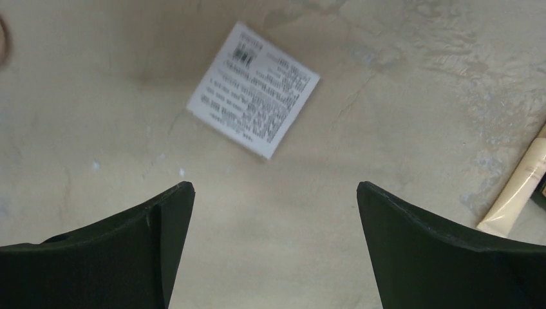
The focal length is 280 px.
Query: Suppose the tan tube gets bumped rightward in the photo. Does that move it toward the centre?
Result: No.
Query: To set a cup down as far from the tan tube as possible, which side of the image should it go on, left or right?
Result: Left.
